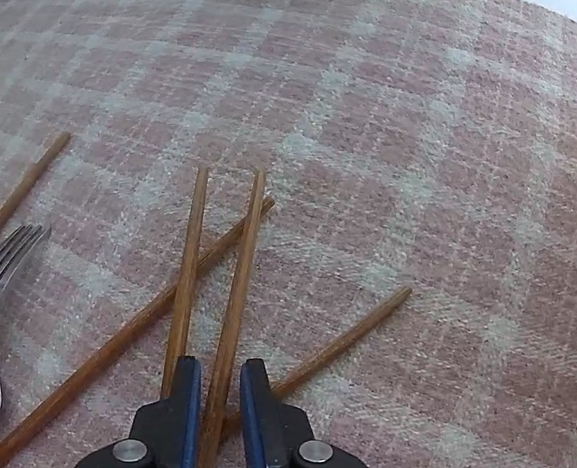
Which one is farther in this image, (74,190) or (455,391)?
(74,190)

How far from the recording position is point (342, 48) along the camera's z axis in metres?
0.184

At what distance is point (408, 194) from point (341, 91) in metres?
0.055

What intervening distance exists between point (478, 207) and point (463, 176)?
1.3 centimetres

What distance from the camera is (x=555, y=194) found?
0.475 feet

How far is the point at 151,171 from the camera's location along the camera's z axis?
0.557 feet

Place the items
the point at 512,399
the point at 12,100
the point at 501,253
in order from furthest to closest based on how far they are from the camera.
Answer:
the point at 12,100
the point at 501,253
the point at 512,399

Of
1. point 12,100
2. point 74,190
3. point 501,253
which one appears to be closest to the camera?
point 501,253

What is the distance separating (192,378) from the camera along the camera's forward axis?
0.103 meters

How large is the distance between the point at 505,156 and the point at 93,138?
0.181m

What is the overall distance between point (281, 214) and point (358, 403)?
0.071 meters

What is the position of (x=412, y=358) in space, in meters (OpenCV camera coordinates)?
(0.041, 0.039, 0.129)

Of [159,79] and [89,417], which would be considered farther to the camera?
[159,79]

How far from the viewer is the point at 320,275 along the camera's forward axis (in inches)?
5.65

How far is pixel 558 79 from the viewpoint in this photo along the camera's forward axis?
0.166m

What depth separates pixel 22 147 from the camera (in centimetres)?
18.9

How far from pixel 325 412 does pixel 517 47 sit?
0.188 metres

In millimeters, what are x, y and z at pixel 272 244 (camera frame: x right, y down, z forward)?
(-6, 4, 150)

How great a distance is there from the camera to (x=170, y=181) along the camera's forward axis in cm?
16.6

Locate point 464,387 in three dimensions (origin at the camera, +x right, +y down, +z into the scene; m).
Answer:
(0.058, 0.047, 0.123)

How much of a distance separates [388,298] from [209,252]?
0.210 feet

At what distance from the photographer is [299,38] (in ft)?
0.624
